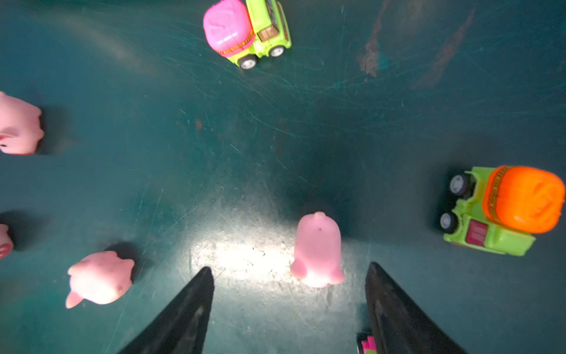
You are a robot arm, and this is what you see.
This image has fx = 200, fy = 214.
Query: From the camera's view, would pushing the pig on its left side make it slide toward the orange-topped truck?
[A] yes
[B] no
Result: A
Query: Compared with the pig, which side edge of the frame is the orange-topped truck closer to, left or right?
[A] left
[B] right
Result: B
